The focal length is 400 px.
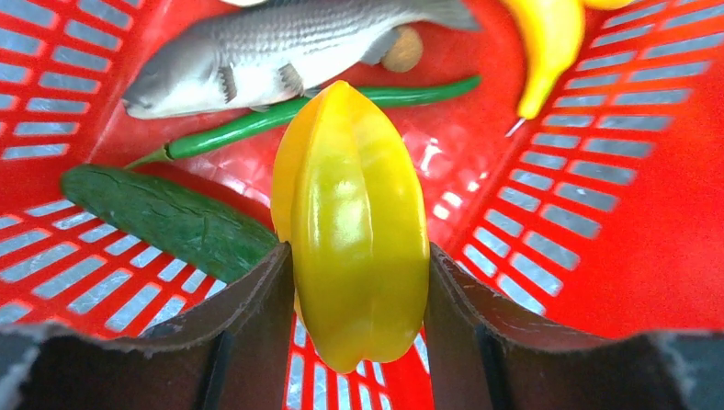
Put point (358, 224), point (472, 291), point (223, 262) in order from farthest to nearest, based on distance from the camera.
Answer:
1. point (223, 262)
2. point (358, 224)
3. point (472, 291)

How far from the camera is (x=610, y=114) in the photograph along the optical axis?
220 mm

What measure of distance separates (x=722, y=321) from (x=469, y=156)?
0.575 feet

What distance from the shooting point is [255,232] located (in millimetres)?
245

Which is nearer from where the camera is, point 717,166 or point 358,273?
point 358,273

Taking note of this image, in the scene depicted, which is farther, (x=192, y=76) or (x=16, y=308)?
(x=192, y=76)

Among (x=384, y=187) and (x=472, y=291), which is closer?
(x=472, y=291)

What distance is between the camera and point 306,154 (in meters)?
0.116

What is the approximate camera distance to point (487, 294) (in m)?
0.095

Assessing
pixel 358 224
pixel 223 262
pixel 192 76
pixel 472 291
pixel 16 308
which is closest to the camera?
pixel 472 291

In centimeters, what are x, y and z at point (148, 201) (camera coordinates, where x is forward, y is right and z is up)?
(22.7, -12.2, 0.2)

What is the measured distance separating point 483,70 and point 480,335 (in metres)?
0.242

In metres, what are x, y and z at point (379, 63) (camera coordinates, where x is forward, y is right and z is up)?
(0.265, 0.012, 0.094)

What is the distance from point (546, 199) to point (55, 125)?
284 mm

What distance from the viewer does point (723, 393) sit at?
31 mm

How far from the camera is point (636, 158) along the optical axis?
192mm

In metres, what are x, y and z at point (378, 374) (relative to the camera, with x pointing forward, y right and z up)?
(0.253, 0.011, -0.108)

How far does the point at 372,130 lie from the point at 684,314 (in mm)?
134

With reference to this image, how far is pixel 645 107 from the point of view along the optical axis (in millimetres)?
201

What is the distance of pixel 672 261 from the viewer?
0.514 ft

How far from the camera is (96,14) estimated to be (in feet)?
0.668

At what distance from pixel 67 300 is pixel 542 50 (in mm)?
294

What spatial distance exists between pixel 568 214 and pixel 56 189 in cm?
28.6
